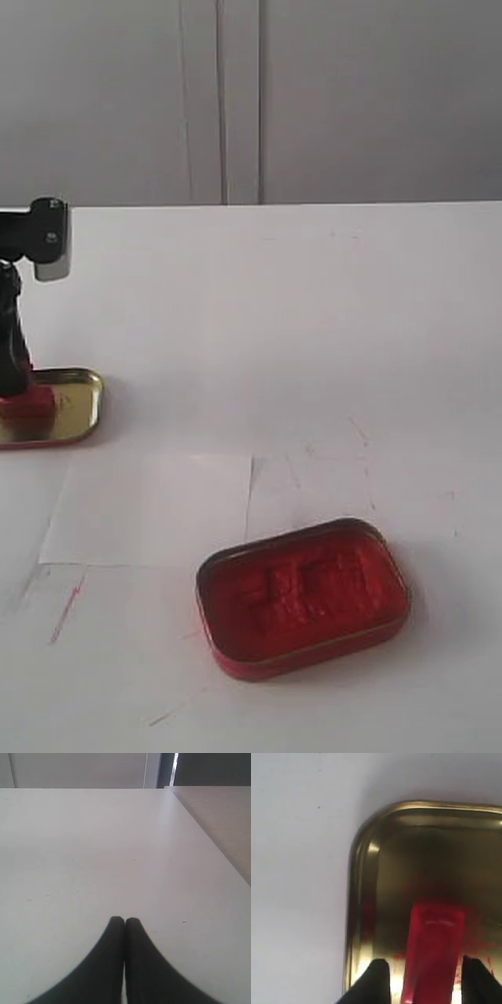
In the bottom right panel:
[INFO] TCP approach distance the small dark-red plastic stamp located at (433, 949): 10 mm
